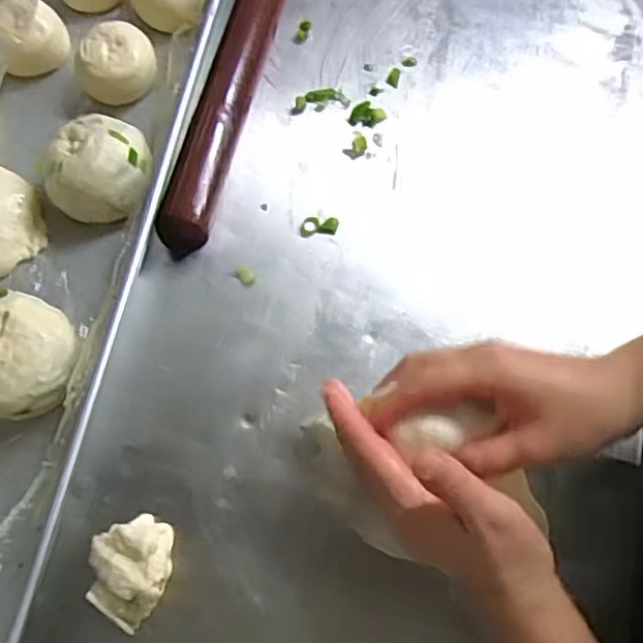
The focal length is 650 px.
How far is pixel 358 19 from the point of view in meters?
0.581

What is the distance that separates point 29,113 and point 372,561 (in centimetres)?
44.3

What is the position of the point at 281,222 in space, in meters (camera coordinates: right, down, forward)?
(-0.031, -0.076, 0.503)

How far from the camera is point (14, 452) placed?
438 mm

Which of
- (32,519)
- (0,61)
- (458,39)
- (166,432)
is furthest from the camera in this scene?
(458,39)

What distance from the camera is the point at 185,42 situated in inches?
20.76

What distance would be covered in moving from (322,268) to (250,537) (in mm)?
195

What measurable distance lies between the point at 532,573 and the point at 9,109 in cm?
51.4

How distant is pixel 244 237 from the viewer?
0.493 m

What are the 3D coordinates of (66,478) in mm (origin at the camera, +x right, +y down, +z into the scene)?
(-155, 95, 396)

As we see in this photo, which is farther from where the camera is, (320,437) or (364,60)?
(364,60)

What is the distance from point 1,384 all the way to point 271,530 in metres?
0.189

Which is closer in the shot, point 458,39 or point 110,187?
point 110,187

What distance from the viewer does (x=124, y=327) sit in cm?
45.3

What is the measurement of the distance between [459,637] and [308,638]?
91mm

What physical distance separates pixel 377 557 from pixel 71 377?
0.740 ft

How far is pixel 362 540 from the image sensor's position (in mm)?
413

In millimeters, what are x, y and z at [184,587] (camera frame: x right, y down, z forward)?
(-85, 165, 405)

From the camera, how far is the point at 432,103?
0.552 meters

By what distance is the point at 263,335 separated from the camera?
1.519 ft

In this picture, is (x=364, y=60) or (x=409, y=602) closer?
(x=409, y=602)

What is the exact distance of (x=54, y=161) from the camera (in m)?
0.460

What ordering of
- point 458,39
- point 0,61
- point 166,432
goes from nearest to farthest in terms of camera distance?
point 166,432 → point 0,61 → point 458,39
